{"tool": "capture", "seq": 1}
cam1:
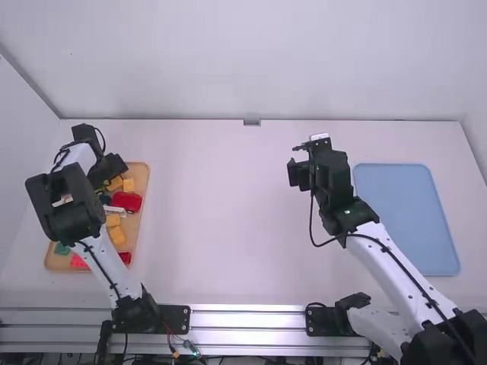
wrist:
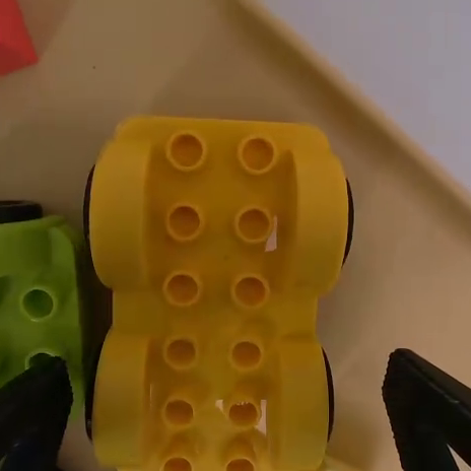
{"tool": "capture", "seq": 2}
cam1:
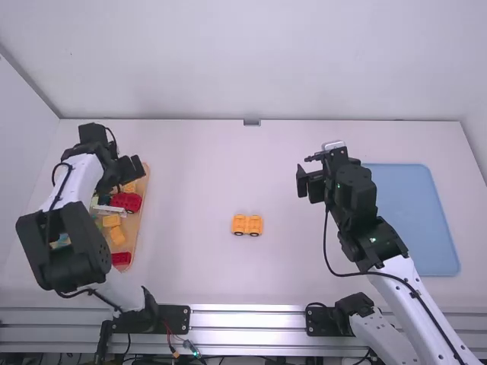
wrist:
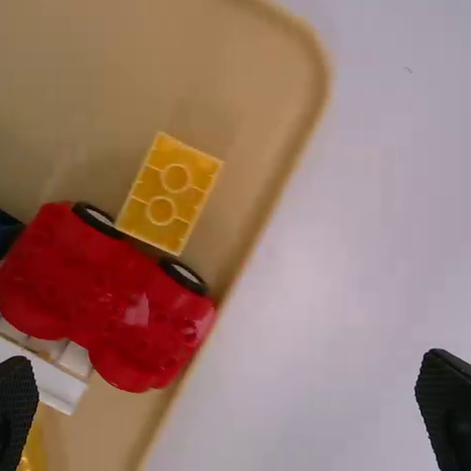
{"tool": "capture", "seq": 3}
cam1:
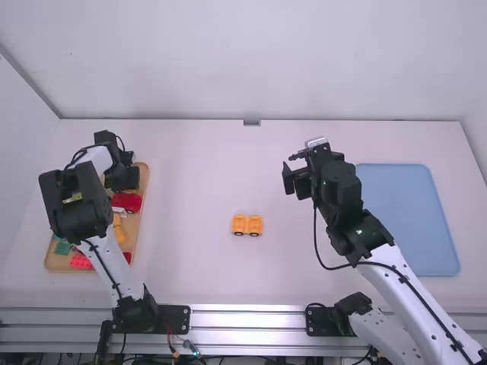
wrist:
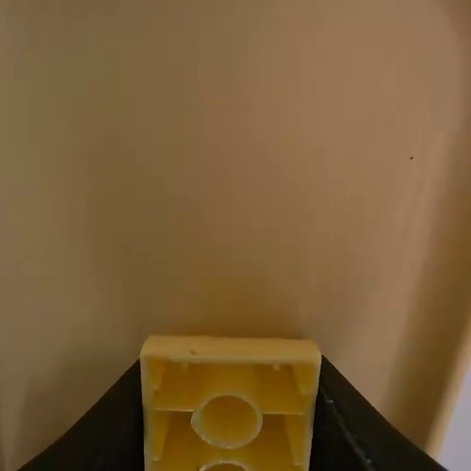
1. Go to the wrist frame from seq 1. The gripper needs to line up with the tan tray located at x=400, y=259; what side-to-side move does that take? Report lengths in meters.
right by 0.053 meters
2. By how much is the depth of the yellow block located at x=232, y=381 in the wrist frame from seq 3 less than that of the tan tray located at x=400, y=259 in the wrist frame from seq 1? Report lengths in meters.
0.045 meters
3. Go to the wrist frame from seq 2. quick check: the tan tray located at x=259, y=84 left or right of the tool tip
right
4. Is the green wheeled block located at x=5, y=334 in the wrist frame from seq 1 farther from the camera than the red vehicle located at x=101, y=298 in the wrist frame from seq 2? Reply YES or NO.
NO
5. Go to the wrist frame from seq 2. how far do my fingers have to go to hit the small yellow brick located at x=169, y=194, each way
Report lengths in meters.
left by 0.026 meters, up by 0.008 meters and forward by 0.100 meters
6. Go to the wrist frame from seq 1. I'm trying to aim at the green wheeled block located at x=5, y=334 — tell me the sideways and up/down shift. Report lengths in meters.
left by 0.054 meters and up by 0.009 meters
